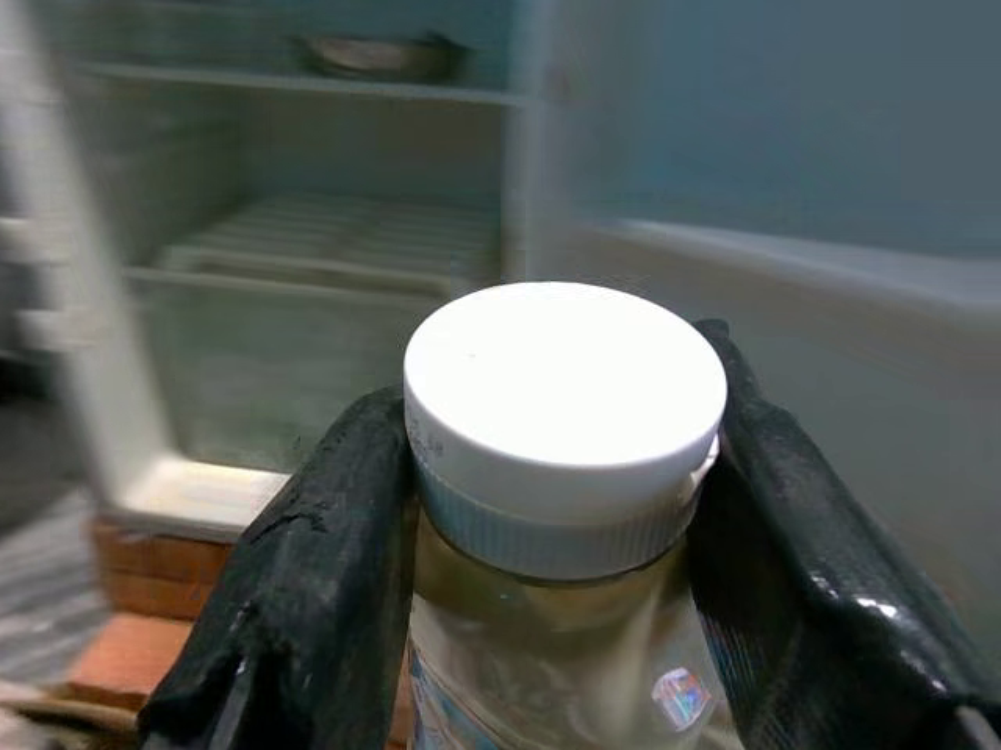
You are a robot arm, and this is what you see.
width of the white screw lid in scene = 1.3 in
